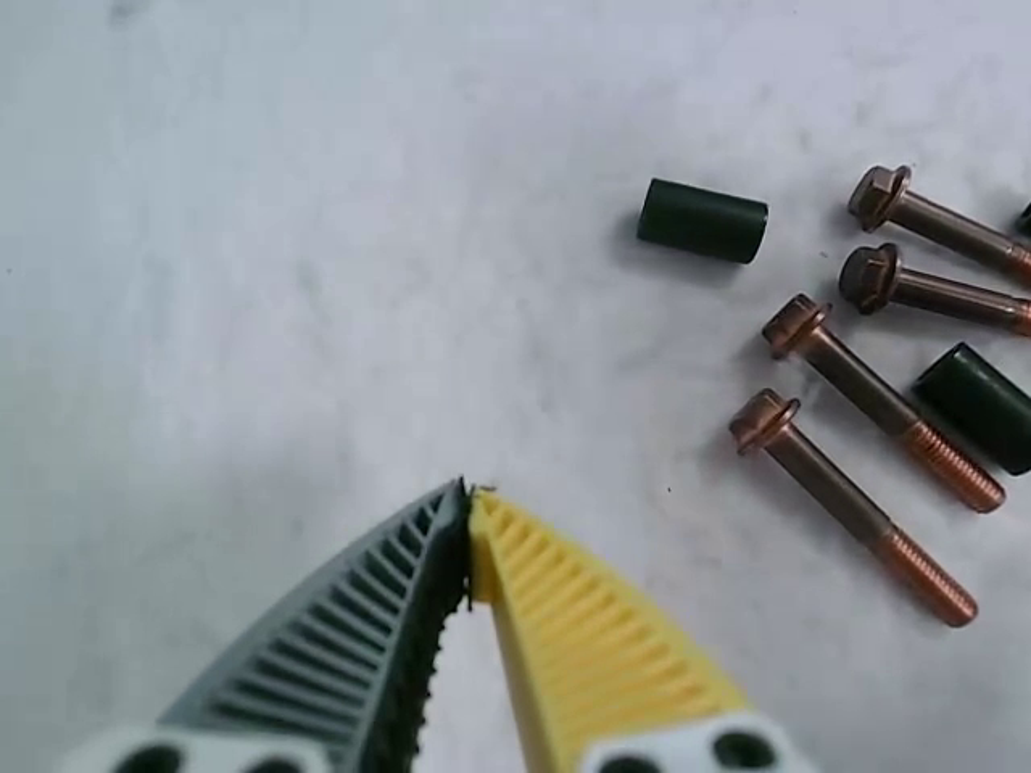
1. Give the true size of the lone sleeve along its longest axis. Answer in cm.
approximately 3.1 cm
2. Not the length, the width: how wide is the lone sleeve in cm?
approximately 1.6 cm
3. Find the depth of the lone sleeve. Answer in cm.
approximately 18.9 cm
